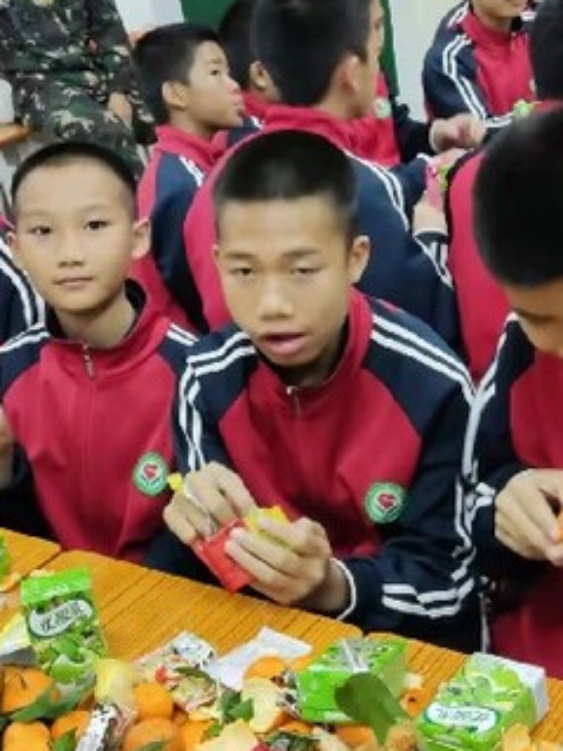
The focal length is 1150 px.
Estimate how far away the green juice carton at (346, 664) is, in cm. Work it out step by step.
Edge pixels: (295, 705), (407, 649)
Actual size: about 13.6 cm
Size in the image = sqrt((407 - 295)^2 + (705 - 649)^2) = 125 px
Distance = focal length * actual size / size in the image = 1150 * 13.6 / 125 = 125.1 cm
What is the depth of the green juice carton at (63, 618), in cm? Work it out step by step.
Edge pixels: (52, 571), (77, 684)
Actual size: about 13.9 cm
Size in the image = sqrt((77 - 52)^2 + (684 - 571)^2) = 116 px
Distance = focal length * actual size / size in the image = 1150 * 13.9 / 116 = 137.8 cm
